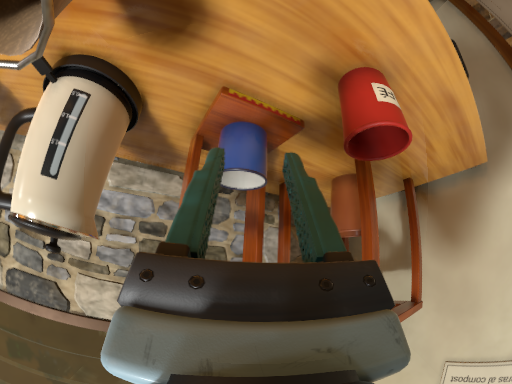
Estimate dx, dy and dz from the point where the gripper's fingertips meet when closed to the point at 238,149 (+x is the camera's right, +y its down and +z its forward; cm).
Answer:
(-2.3, -3.3, 12.9)

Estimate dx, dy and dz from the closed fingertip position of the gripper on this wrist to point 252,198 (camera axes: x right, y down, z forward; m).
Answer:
(-0.005, 0.037, 0.234)

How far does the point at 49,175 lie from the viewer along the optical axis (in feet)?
0.530

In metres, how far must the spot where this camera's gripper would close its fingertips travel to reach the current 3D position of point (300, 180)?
0.051

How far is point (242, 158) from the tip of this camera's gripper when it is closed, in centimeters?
12.7

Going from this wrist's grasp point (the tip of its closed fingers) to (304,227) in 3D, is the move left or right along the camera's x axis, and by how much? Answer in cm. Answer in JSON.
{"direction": "right", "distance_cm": 2.4}

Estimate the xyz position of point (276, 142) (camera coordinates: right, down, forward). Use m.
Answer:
(0.035, -0.085, 0.369)

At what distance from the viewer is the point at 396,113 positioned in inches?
7.15

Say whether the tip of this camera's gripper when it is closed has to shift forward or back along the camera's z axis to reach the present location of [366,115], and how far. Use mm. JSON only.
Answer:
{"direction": "forward", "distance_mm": 24}

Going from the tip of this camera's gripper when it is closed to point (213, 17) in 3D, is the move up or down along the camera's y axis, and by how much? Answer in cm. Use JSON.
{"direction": "up", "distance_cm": 14.9}

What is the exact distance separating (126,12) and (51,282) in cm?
54.8

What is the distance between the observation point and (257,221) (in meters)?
0.368

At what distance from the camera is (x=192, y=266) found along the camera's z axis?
0.060 metres

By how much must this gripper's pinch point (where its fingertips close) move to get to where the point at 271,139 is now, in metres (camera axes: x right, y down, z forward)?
(0.027, -0.064, 0.195)

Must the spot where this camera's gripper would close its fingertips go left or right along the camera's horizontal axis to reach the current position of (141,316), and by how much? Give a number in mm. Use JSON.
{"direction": "left", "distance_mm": 27}

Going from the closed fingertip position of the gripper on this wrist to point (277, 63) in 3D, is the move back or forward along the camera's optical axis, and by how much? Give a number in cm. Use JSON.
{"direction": "forward", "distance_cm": 6.0}

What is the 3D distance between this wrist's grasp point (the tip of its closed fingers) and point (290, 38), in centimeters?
14.5

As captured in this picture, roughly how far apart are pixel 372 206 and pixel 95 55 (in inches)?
18.83

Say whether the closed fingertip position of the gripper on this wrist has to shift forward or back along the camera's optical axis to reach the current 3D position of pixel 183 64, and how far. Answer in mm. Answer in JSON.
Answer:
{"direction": "forward", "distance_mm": 61}

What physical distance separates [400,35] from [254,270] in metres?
0.264
